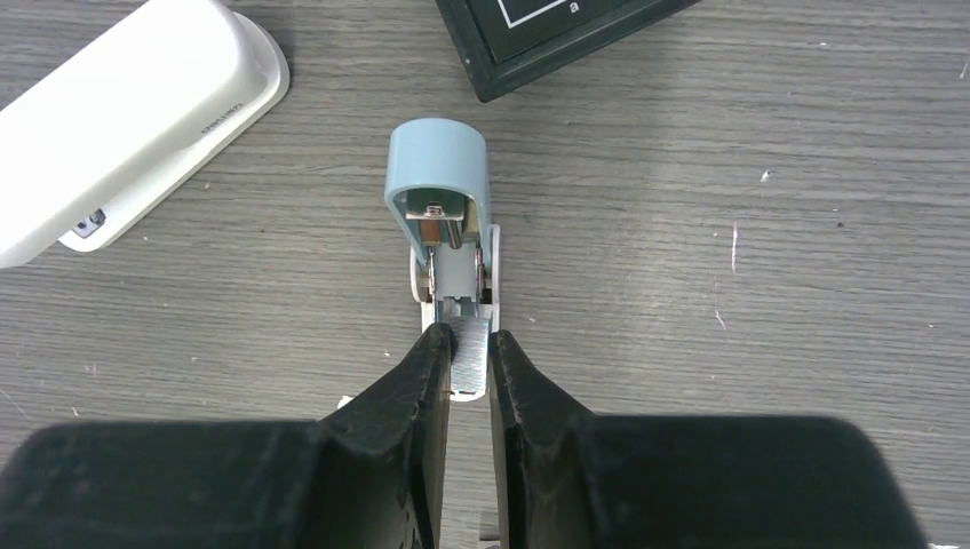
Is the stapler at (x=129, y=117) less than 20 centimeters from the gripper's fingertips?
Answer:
yes
